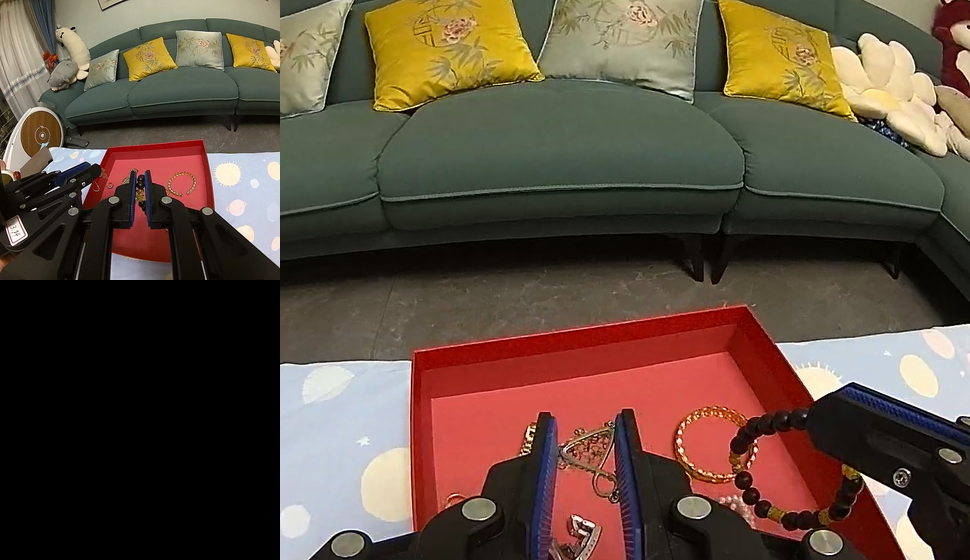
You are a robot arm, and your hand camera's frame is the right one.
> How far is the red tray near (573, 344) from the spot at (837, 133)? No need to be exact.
99 cm
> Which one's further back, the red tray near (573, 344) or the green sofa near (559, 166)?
The green sofa
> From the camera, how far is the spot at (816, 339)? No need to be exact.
95 cm
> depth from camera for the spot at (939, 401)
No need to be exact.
32 cm
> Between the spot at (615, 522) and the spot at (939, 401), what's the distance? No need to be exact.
32 cm
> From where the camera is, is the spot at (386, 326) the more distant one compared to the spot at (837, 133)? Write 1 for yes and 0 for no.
0
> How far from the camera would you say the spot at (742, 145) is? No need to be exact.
86 cm
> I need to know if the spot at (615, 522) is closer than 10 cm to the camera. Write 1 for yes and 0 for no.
0
